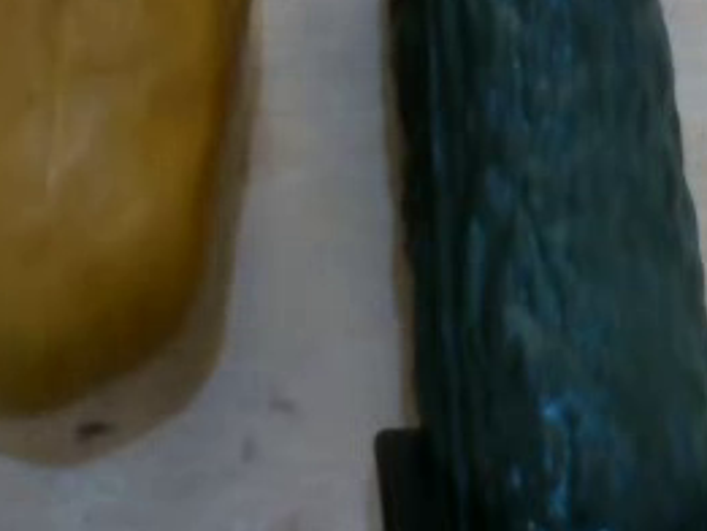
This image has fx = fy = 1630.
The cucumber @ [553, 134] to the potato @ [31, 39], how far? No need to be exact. 6 cm.
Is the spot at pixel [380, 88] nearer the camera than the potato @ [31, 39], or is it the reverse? The potato @ [31, 39].
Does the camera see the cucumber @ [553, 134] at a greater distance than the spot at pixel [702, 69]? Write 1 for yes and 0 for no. 0
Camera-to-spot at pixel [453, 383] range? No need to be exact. 16 cm.
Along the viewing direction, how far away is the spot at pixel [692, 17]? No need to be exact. 23 cm.
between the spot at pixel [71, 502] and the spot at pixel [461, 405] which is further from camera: The spot at pixel [71, 502].
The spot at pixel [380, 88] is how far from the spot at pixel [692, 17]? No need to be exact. 4 cm.
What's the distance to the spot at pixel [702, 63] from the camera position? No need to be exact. 23 cm.
